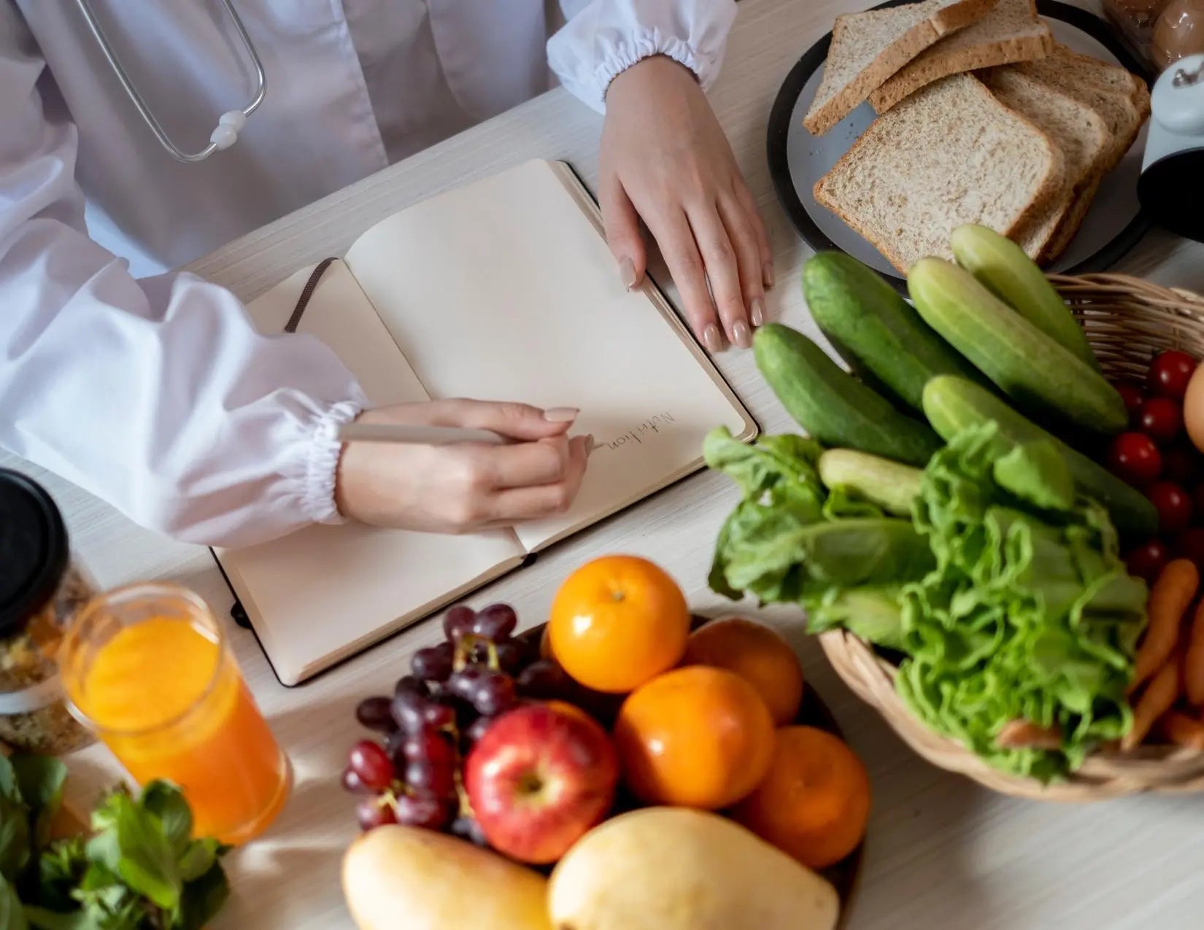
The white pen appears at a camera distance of 902 millimetres.
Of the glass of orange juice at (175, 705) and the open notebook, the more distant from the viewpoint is the open notebook.
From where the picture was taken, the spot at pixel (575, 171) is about 1073 millimetres away.
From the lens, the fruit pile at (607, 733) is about 792 millimetres away.
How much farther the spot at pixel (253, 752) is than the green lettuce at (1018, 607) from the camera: 126 millimetres.
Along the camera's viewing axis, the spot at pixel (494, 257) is 1021 millimetres out.
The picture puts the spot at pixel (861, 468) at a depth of 743 millimetres.
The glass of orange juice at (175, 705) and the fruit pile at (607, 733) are 208 millimetres apart.
